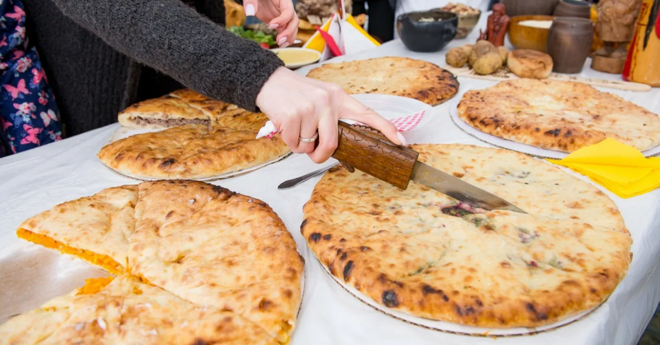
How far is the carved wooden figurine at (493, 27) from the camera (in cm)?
148.6
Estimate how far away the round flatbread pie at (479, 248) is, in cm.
82.9
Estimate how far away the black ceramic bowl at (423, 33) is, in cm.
153.7
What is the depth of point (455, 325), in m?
0.753
